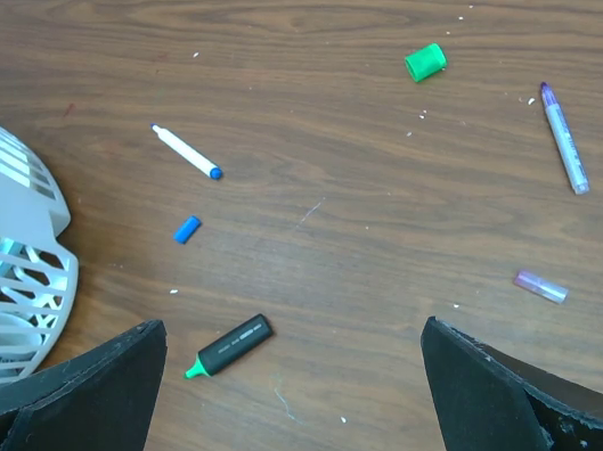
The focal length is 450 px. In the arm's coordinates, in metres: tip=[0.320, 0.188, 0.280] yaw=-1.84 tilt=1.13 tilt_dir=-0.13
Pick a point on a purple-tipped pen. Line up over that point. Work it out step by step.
Purple-tipped pen: pixel (529, 280)
Going straight down, the gripper lands at: (381, 363)
Gap right in the image ~ 0.124 m
Gap up in the image ~ 0.064 m
Image right, in the arm's axes = (cos(yaw), sin(yaw)) = (cos(-1.84), sin(-1.84)) = (-0.266, -0.964)
Image up, in the arm's axes = (-sin(yaw), cos(yaw)) = (0.964, -0.266)
Move = gap right * image right + gap up * image up = 0.124 * (-0.266, -0.964) + 0.064 * (0.964, -0.266) = (0.029, -0.137) m
Target = tip + move = (0.320, 0.188) + (0.029, -0.137) = (0.349, 0.051) m
Length of the move = sqrt(0.029**2 + (-0.137)**2) = 0.140 m
Lined up before the move (within 0.02 m)? 0.140 >= 0.02, so no
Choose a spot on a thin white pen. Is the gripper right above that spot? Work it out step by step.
Thin white pen: pixel (166, 137)
Going straight down, the gripper lands at: (381, 363)
Gap right in the image ~ -0.222 m
Gap up in the image ~ 0.247 m
Image right, in the arm's axes = (cos(yaw), sin(yaw)) = (cos(-1.84), sin(-1.84)) = (-0.266, -0.964)
Image up, in the arm's axes = (-sin(yaw), cos(yaw)) = (0.964, -0.266)
Move = gap right * image right + gap up * image up = -0.222 * (-0.266, -0.964) + 0.247 * (0.964, -0.266) = (0.297, 0.148) m
Target = tip + move = (0.320, 0.188) + (0.297, 0.148) = (0.617, 0.336) m
Length of the move = sqrt(0.297**2 + 0.148**2) = 0.332 m
Lined up (within 0.02 m)? 0.332 >= 0.02, so no
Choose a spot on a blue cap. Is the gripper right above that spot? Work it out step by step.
Blue cap: pixel (181, 235)
Going straight down, the gripper lands at: (381, 363)
Gap right in the image ~ -0.198 m
Gap up in the image ~ 0.132 m
Image right, in the arm's axes = (cos(yaw), sin(yaw)) = (cos(-1.84), sin(-1.84)) = (-0.266, -0.964)
Image up, in the arm's axes = (-sin(yaw), cos(yaw)) = (0.964, -0.266)
Move = gap right * image right + gap up * image up = -0.198 * (-0.266, -0.964) + 0.132 * (0.964, -0.266) = (0.180, 0.156) m
Target = tip + move = (0.320, 0.188) + (0.180, 0.156) = (0.500, 0.344) m
Length of the move = sqrt(0.180**2 + 0.156**2) = 0.238 m
Lined up (within 0.02 m)? 0.238 >= 0.02, so no
